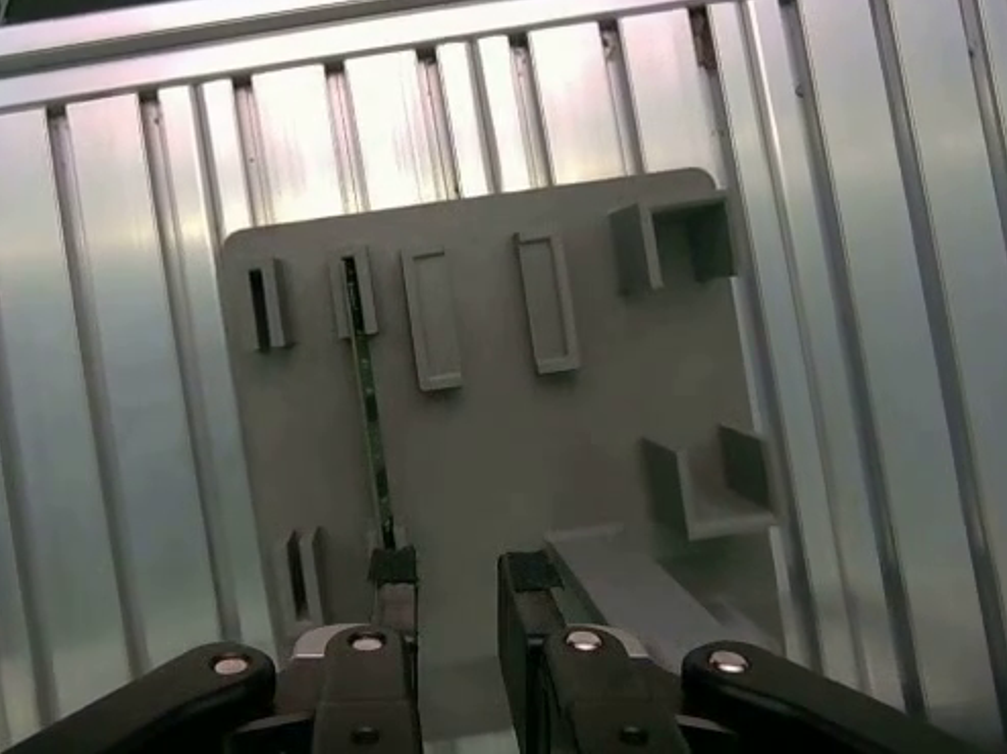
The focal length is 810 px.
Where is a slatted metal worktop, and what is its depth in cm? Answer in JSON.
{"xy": [66, 388], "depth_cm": 33.7}
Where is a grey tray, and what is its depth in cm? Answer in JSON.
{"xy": [577, 459], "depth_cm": 33.0}
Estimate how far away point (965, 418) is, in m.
0.341
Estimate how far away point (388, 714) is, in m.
0.092
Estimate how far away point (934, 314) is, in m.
0.344
